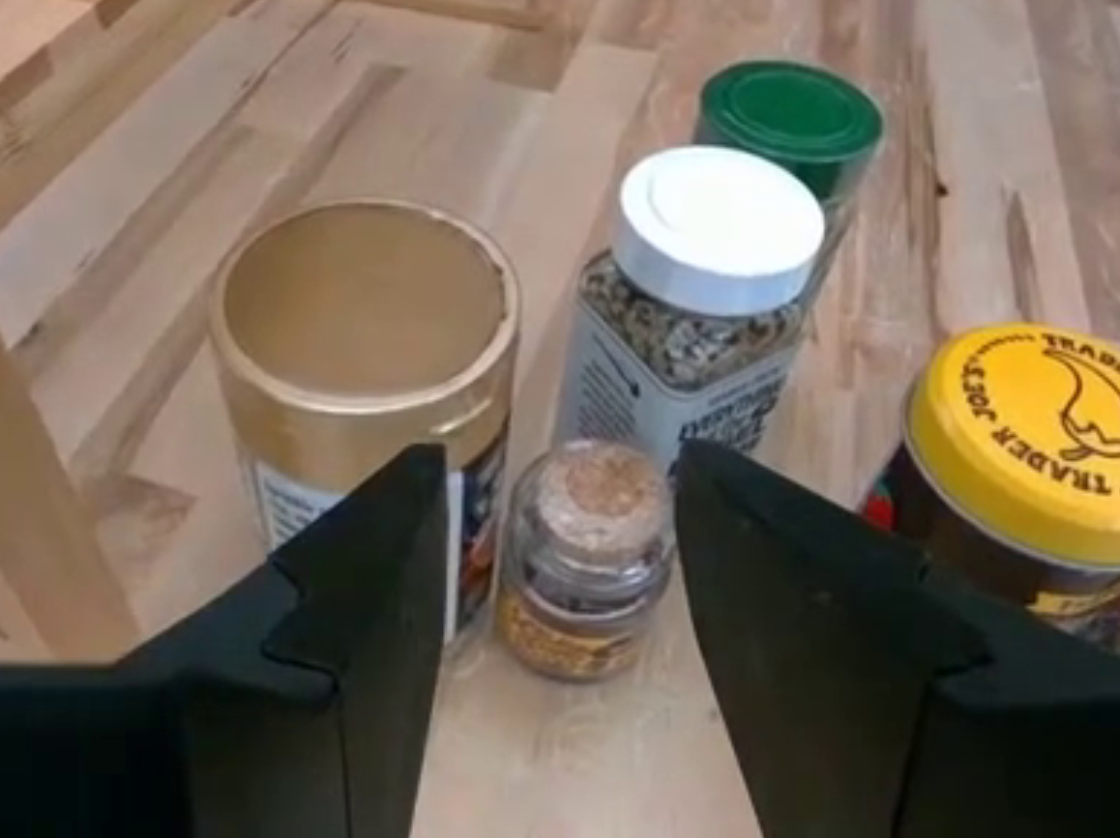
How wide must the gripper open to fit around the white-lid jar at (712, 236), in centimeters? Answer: 5.4 centimeters
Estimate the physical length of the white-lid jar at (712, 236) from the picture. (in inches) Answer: 3.0 inches
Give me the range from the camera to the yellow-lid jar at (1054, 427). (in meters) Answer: 0.162 meters
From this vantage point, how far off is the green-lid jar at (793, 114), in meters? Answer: 0.255 meters
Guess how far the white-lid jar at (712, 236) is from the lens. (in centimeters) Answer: 20.5 centimeters
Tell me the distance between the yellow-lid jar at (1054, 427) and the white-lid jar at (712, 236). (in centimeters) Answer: 7.5 centimeters
